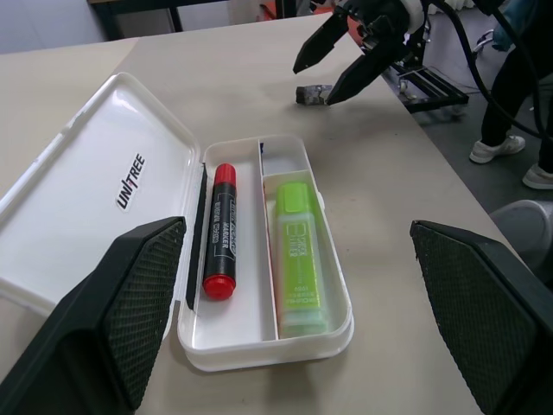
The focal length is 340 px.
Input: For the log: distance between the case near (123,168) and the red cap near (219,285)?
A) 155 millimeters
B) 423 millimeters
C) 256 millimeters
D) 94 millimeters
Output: D
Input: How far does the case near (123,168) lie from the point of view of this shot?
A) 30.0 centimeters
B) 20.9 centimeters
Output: B
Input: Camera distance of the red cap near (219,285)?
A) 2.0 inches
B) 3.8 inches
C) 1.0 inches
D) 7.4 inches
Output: D
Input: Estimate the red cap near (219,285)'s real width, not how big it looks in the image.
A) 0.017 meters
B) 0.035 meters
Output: A
